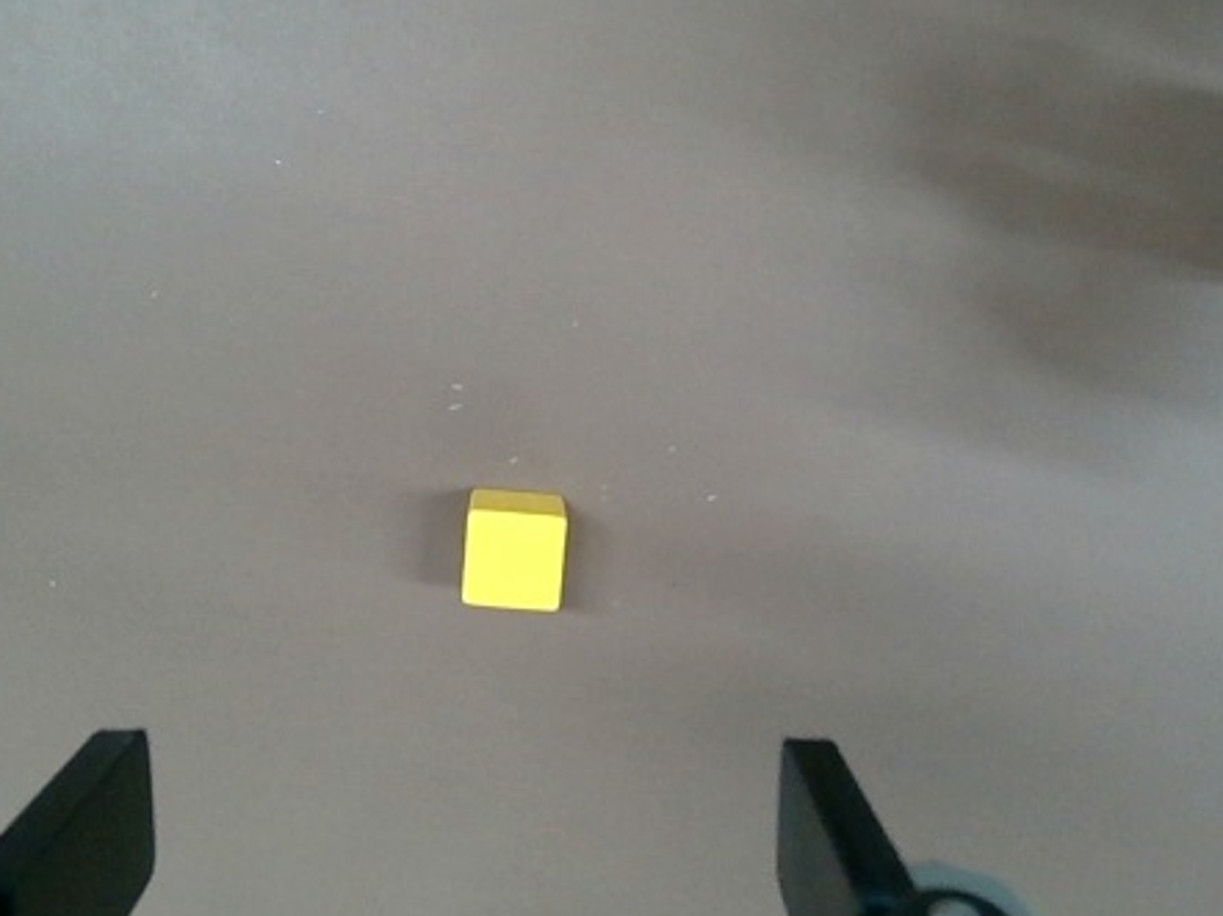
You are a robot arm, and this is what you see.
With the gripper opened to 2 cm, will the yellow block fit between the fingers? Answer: no
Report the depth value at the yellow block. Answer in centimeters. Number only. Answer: 54.0
